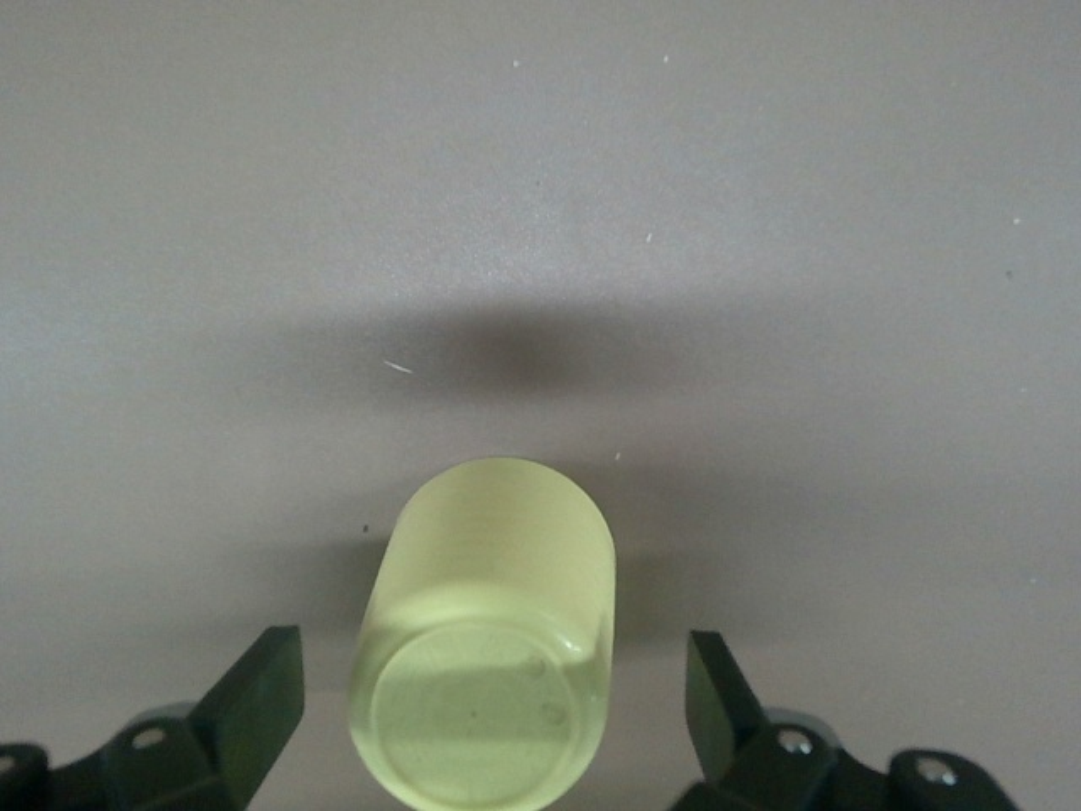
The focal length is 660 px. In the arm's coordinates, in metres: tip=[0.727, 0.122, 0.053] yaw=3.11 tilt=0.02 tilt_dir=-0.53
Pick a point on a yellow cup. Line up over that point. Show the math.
Yellow cup: pixel (487, 636)
Where the gripper would land: (501, 646)
Gap right in the picture ~ -0.001 m
Gap up in the picture ~ 0.017 m
Picture right, in the arm's axes = (cos(yaw), sin(yaw)) = (cos(3.11), sin(3.11)) = (-1.000, 0.032)
Picture up, in the arm's axes = (-sin(yaw), cos(yaw)) = (-0.032, -1.000)
Move = gap right * picture right + gap up * picture up = -0.001 * (-1.000, 0.032) + 0.017 * (-0.032, -1.000) = (0.000, -0.017) m
Goal = tip + move = (0.727, 0.122) + (0.000, -0.017) = (0.727, 0.105) m
Length of the move = sqrt(0.000**2 + (-0.017)**2) = 0.017 m
Lined up to begin with (within 0.02 m)? 0.017 < 0.02, so yes
